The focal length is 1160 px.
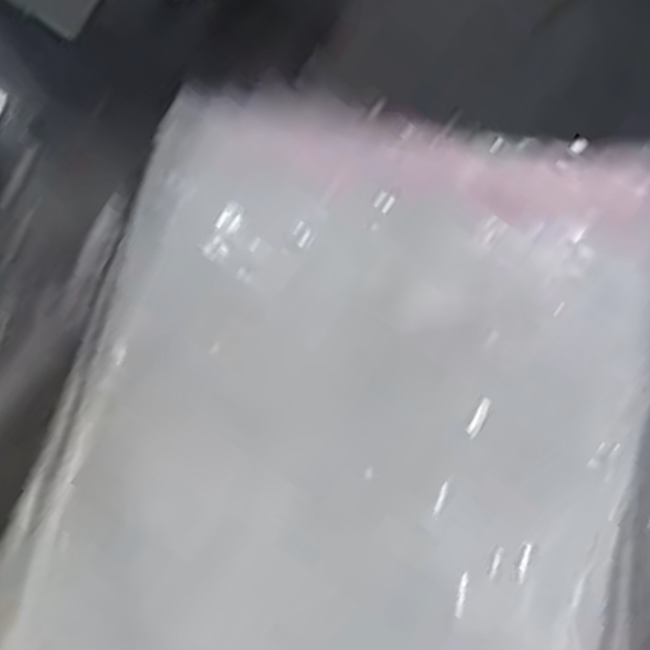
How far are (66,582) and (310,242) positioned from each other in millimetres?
239

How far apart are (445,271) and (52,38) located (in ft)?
1.003

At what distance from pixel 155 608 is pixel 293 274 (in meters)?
0.209

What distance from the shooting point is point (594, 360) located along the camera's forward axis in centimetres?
66.7

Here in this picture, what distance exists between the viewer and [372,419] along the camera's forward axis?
2.220 feet

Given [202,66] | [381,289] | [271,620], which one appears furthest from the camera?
[202,66]

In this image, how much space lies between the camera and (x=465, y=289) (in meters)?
0.689

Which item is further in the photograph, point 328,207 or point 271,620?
point 328,207

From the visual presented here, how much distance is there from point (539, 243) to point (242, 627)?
0.922ft

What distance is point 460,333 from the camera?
684 millimetres

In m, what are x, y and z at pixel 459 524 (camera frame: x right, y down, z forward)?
(0.076, 0.113, 0.648)

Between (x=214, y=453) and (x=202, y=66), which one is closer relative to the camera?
(x=214, y=453)

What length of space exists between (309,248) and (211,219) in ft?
0.194

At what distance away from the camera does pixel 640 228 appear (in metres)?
0.687

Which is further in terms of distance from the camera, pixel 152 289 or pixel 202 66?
pixel 202 66

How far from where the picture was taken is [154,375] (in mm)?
679

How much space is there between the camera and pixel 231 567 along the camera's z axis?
63.8cm

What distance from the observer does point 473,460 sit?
2.173 ft

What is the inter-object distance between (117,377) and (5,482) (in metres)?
0.086

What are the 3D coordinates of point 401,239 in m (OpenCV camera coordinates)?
(0.046, -0.049, 0.697)

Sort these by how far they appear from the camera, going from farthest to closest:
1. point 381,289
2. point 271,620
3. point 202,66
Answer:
point 202,66 → point 381,289 → point 271,620

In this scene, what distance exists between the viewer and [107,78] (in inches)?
30.75

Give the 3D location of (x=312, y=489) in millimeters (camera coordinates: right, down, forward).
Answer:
(-7, 95, 662)
